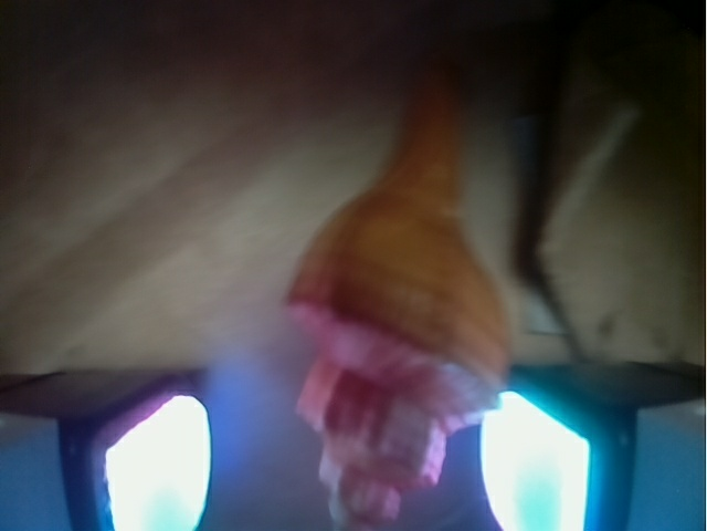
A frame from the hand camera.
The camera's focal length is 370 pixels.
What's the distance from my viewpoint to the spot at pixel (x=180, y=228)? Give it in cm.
It's about 7.6 cm away.

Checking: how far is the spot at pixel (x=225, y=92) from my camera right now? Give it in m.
Maybe 0.075 m.

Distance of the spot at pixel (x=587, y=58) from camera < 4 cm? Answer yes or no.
No.

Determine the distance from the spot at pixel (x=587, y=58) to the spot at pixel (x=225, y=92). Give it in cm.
About 8.5 cm.

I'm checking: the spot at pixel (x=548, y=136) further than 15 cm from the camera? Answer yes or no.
No.

